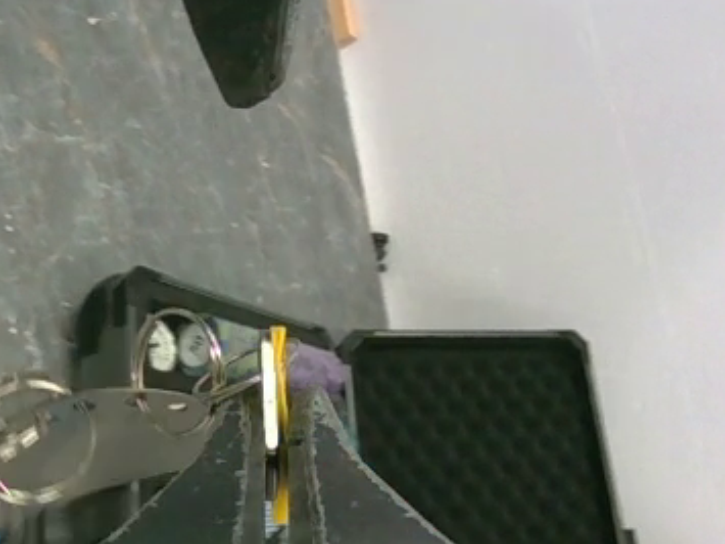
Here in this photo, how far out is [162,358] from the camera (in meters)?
0.503

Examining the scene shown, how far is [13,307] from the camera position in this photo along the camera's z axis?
1.570 ft

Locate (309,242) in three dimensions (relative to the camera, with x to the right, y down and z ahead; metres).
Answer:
(-0.047, -0.025, 0.752)

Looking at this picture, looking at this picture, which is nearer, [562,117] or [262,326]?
[262,326]

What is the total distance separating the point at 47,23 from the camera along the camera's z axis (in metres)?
0.564

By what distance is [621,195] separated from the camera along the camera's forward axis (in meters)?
0.755

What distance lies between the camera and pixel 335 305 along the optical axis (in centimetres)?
75.7

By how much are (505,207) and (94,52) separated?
38.9 cm

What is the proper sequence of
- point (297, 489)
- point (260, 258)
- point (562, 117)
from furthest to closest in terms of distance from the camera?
point (562, 117)
point (260, 258)
point (297, 489)

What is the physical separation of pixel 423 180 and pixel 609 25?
21.1 cm

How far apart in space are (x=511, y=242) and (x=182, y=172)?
12.40 inches

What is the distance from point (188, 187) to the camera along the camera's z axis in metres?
0.636

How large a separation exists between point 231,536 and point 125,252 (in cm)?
50.5

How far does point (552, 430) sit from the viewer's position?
2.237ft

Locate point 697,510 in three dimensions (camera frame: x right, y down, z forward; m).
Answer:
(0.257, 0.185, 0.698)

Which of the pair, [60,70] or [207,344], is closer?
[207,344]

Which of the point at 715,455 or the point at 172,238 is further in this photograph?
the point at 715,455

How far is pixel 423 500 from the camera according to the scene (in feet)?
2.118

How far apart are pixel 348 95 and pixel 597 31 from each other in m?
0.242

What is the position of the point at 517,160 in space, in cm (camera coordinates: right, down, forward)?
(13.7, -9.9, 80.9)

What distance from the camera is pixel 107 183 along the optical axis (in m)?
0.568

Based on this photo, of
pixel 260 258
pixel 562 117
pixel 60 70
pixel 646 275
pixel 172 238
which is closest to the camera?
pixel 60 70

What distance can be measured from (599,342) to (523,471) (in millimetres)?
145
